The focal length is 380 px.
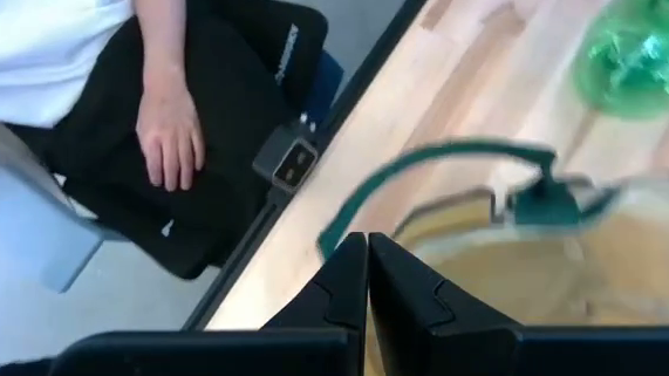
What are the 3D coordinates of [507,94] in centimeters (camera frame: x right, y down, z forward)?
(15.1, -8.2, 33.0)

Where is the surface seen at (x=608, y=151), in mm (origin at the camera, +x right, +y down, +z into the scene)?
(215, -29, 295)

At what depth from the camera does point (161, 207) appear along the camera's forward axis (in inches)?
25.85

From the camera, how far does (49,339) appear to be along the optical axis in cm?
119.8

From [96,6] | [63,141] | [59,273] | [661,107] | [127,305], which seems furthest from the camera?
[127,305]

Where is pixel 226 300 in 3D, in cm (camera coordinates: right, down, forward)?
(-10.2, 10.7, 36.2)

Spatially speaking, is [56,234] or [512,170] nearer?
[512,170]

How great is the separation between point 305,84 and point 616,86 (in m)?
0.48

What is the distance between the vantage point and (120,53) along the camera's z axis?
581 millimetres

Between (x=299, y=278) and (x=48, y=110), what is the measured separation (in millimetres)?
529

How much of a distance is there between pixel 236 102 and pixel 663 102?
502mm

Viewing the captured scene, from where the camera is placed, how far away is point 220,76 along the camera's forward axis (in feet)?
1.94

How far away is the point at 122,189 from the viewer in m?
0.68

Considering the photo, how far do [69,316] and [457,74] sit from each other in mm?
1368

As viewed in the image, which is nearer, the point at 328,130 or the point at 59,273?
the point at 328,130

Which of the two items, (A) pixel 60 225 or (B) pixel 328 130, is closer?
(B) pixel 328 130

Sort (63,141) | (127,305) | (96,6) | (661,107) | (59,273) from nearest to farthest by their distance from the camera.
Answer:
(661,107) < (59,273) < (96,6) < (63,141) < (127,305)

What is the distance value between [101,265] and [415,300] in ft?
4.53

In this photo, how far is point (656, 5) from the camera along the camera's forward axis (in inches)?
9.42

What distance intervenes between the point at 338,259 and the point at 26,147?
80.8 cm

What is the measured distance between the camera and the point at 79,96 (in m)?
0.60

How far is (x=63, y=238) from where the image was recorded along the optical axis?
0.51 metres

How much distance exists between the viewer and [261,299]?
353mm
